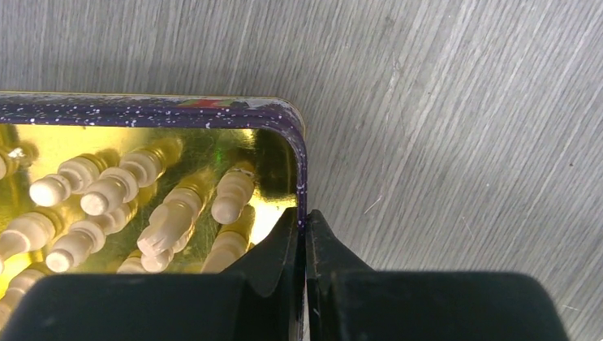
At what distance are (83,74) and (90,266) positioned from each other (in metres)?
0.097

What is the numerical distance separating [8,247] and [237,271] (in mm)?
138

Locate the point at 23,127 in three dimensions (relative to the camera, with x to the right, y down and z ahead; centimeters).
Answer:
(-12.6, -2.0, 16.0)

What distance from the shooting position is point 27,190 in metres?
0.170

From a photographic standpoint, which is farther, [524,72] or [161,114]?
[524,72]

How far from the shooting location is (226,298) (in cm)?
3.6

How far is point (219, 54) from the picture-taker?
166mm

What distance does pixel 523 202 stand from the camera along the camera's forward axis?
0.164m

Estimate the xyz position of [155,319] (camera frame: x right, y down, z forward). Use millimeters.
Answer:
(-13, 13, 31)

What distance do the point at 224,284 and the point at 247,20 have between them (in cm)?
14.8

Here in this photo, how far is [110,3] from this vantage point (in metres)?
0.167

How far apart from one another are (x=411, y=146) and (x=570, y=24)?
8.0 cm

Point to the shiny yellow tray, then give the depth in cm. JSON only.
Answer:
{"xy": [131, 110], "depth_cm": 10.9}

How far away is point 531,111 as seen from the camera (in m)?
0.153

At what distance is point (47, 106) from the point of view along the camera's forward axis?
10.9 centimetres

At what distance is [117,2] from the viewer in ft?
0.545

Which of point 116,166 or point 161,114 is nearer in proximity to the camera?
point 161,114

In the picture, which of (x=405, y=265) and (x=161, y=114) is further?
(x=405, y=265)
